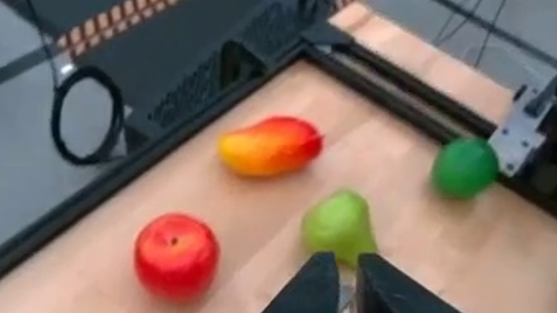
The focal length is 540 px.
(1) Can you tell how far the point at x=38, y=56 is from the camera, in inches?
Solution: 75.1 in, roughly.
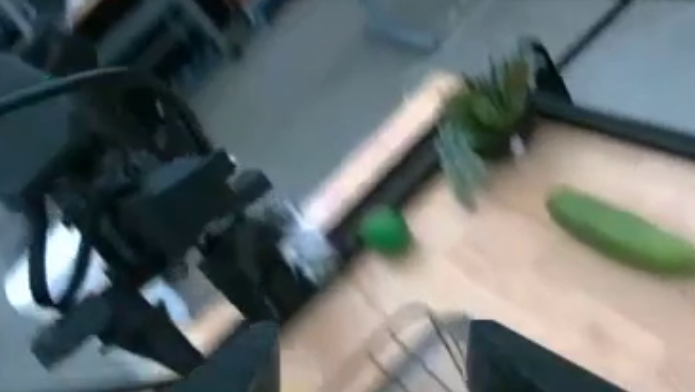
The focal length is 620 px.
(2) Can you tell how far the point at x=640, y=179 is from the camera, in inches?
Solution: 24.0 in, roughly.
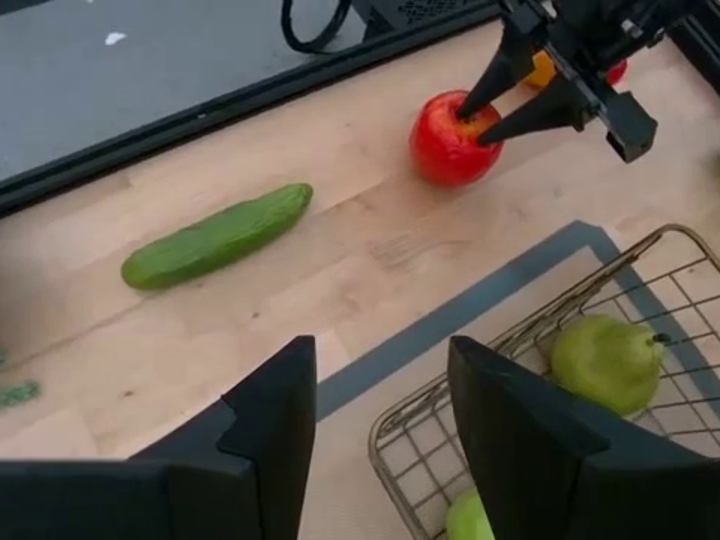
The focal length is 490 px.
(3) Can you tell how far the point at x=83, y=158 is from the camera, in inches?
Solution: 15.1 in, roughly.
